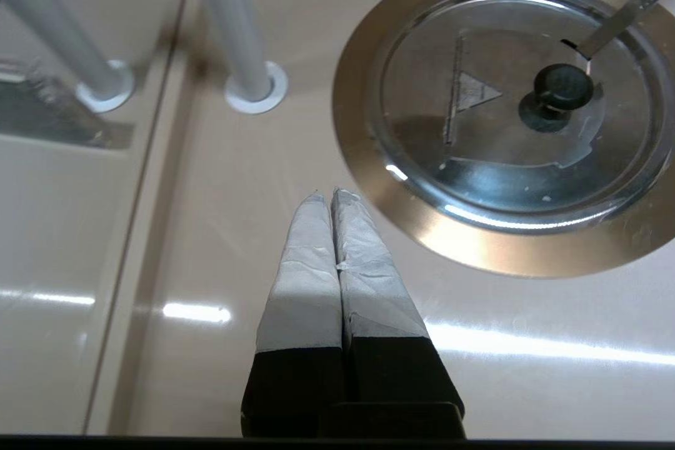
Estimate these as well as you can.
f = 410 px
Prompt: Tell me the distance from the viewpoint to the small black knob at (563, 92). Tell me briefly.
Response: About 314 millimeters.

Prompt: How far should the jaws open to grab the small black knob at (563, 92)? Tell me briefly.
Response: It's about 38 millimeters across.

